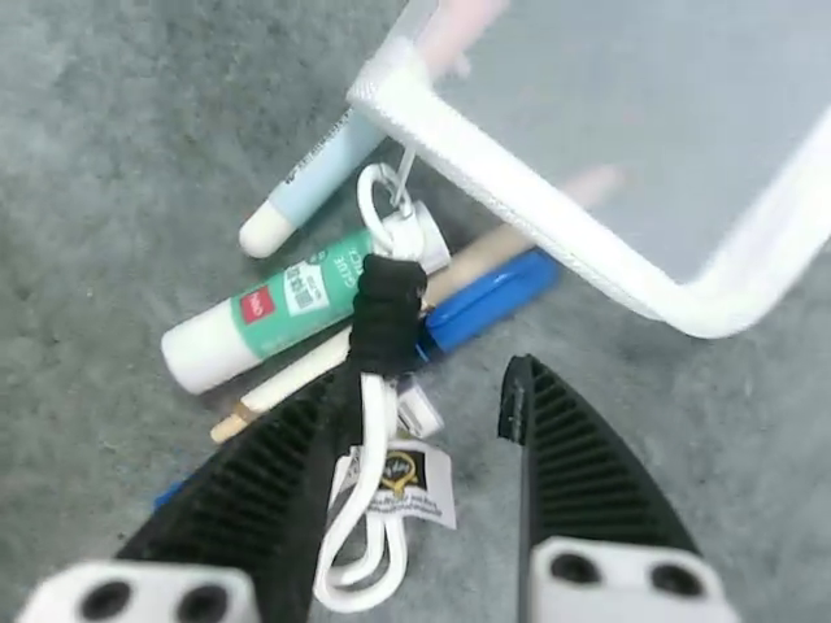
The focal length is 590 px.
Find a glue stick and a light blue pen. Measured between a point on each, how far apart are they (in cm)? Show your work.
Glue stick: at (217, 344), depth: about 16.2 cm
Light blue pen: at (353, 136), depth: about 15.3 cm
Difference across the image: about 6.7 cm
Depth difference = 16.2 - 15.3 = 0.9 cm
Total distance = sqrt(difference across the image^2 + depth difference^2) = sqrt(6.7^2 + 0.9^2) = 6.8 cm
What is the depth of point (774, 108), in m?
0.170
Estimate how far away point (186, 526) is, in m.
0.084
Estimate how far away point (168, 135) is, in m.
0.160
